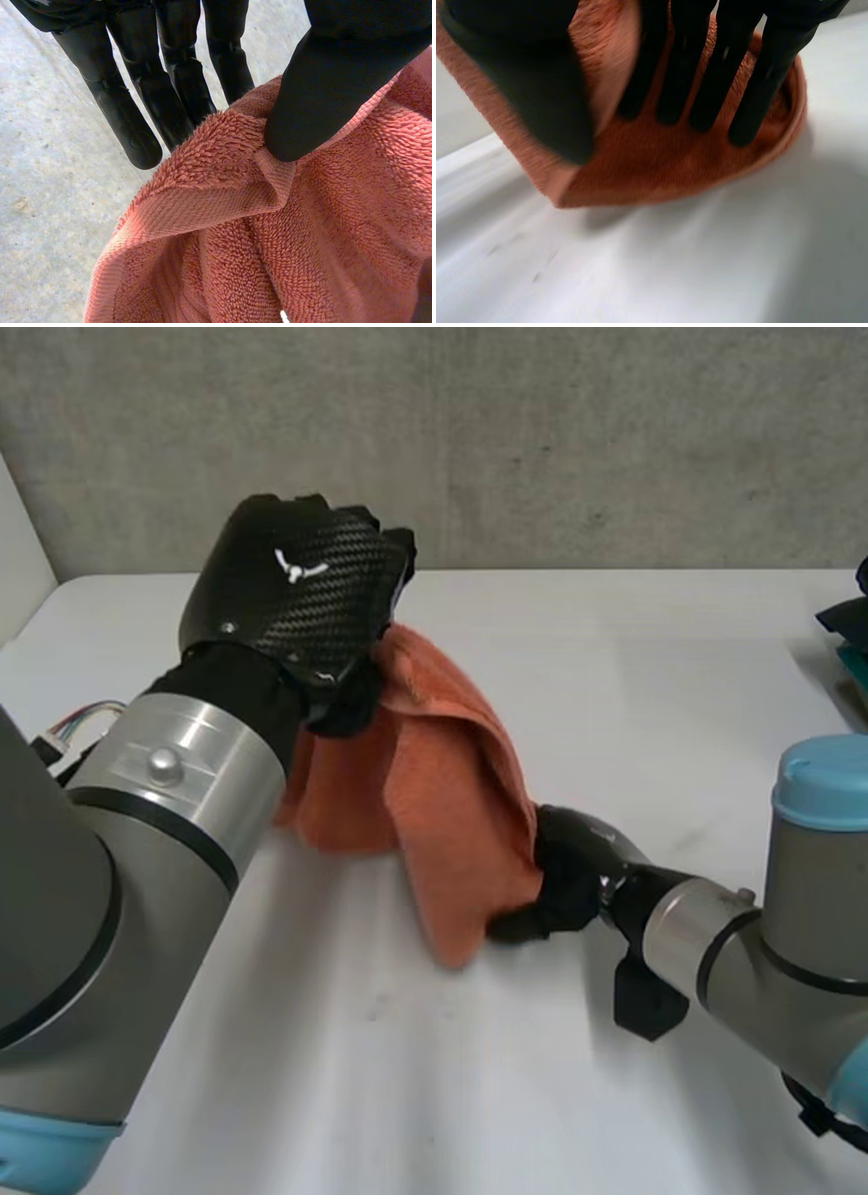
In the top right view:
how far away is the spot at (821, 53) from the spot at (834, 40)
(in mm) 64mm
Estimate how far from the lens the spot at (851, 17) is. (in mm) 463mm
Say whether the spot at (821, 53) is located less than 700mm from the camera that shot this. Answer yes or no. yes
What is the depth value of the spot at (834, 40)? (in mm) 354mm
